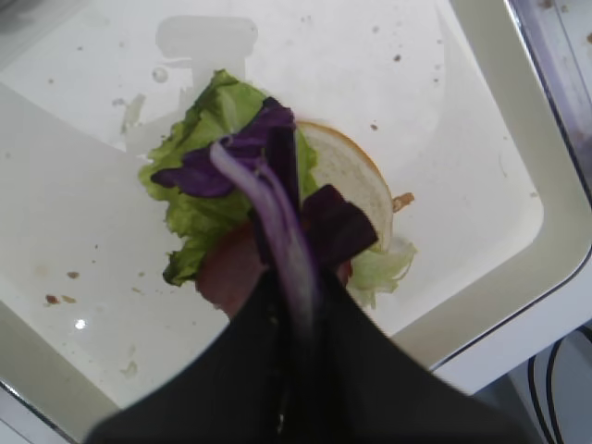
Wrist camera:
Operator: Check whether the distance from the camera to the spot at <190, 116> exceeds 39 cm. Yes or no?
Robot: no
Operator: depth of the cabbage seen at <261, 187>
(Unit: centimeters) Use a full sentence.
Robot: Seen from the camera, the cabbage seen at <261, 187> lies at a depth of 11.4 cm.
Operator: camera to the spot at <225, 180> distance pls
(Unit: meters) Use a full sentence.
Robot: The spot at <225, 180> sits 0.171 m from the camera.
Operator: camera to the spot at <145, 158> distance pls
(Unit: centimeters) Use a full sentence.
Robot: Looking through the camera, the spot at <145, 158> is about 19.0 cm away.
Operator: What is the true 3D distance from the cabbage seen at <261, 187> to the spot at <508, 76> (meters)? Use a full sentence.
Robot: The direct distance between the cabbage seen at <261, 187> and the spot at <508, 76> works out to 0.136 m.
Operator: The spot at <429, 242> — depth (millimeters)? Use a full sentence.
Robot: The distance from the camera to the spot at <429, 242> is 226 mm.
